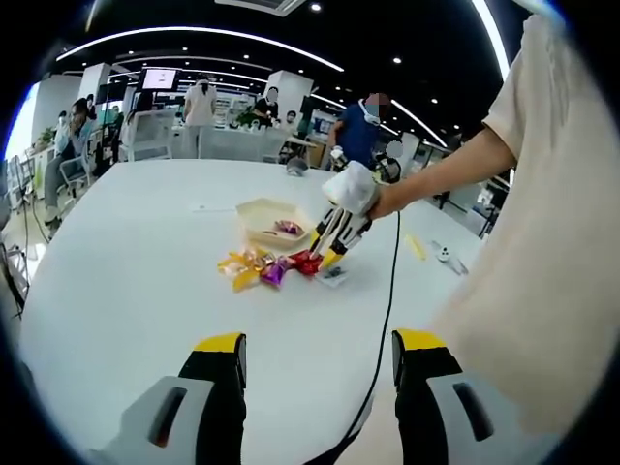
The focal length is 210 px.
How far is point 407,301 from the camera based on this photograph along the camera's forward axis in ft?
1.389

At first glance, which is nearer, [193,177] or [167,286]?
[167,286]

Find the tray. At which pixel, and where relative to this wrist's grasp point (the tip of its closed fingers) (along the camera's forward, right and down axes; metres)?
[262,221], offset (0.403, -0.139, -0.092)

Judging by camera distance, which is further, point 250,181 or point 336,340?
point 250,181

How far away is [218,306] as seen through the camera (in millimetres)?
281

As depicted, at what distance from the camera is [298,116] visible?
12.015 ft

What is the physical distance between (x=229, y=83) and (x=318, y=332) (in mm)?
6650

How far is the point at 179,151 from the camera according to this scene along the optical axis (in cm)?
188.8

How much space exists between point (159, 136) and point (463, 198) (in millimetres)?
6590

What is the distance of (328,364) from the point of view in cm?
25.3

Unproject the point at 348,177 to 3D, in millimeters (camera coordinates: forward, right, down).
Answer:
(299, 49, -90)

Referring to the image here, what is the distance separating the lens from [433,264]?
0.631m

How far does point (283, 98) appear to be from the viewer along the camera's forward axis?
4389 mm

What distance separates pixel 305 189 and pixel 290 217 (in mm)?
329

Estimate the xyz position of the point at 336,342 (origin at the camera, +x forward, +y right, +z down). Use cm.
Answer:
(29.2, 3.2, 16.5)

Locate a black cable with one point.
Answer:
(390,300)

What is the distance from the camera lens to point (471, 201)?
14.677 ft

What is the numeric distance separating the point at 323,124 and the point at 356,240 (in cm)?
580.0

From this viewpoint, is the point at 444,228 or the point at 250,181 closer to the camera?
the point at 250,181
